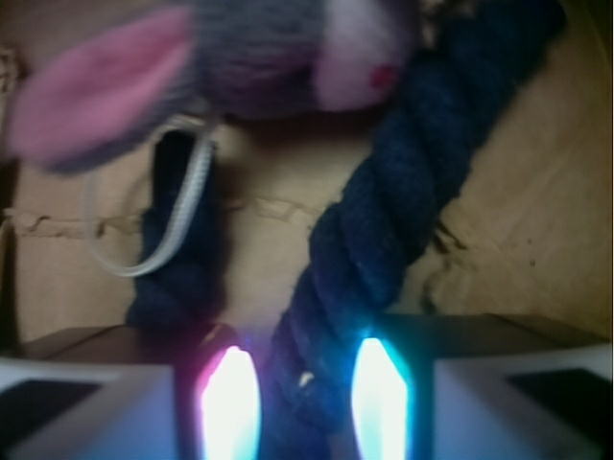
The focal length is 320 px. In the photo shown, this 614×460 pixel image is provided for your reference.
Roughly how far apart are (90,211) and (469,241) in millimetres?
87

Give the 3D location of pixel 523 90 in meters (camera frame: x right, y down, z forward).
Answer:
(0.053, -0.033, 0.068)

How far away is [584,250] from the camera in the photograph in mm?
68

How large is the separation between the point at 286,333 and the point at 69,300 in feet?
0.168

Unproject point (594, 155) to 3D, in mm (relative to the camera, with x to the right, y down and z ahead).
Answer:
(72, -19, 68)

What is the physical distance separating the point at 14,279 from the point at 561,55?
0.143 m

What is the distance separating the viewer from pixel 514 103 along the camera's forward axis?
0.068 m

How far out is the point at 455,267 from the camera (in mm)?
70

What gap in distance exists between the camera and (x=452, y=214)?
69 millimetres

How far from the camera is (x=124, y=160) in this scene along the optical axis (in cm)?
7.2

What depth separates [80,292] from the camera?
0.233ft

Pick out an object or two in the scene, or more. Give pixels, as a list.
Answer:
- blue rope [403,219]
- pink ear [97,91]

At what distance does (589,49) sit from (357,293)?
0.277 ft

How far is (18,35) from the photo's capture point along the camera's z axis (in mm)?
72

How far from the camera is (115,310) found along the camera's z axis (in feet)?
0.233
